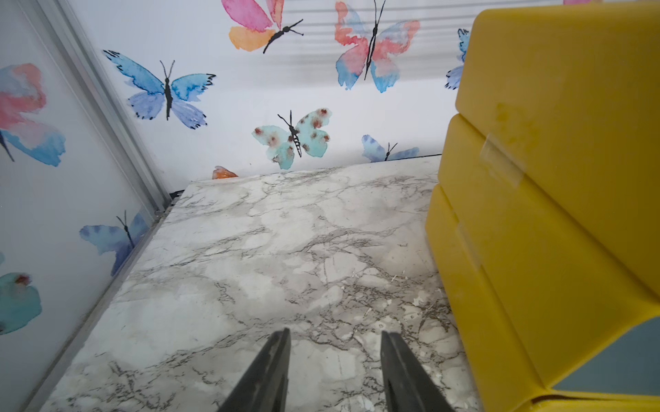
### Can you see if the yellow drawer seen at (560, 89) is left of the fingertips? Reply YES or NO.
NO

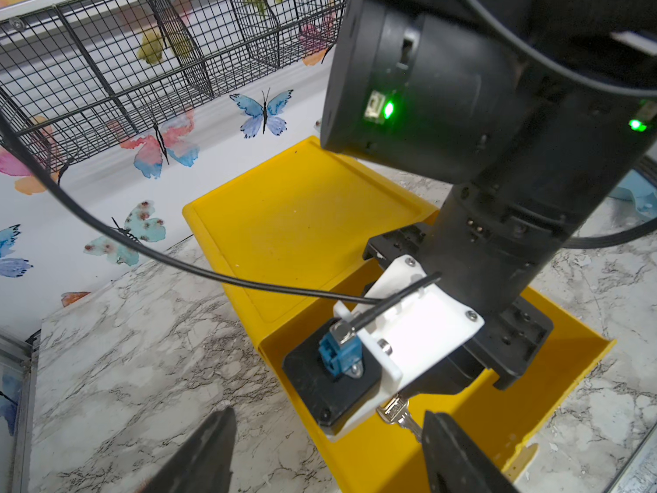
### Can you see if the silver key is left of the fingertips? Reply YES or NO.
NO

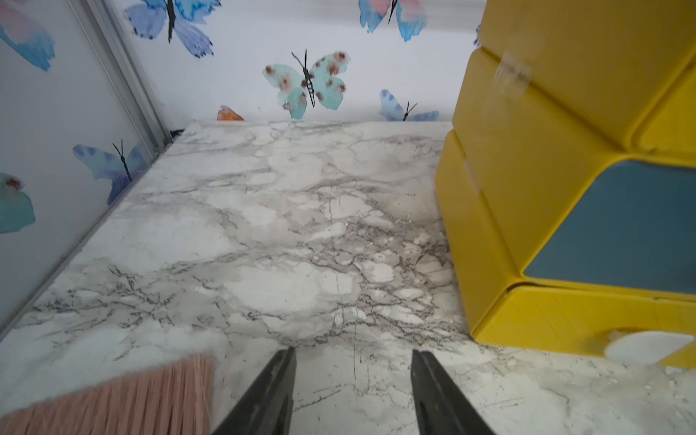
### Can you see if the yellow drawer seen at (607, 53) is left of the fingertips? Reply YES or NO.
NO

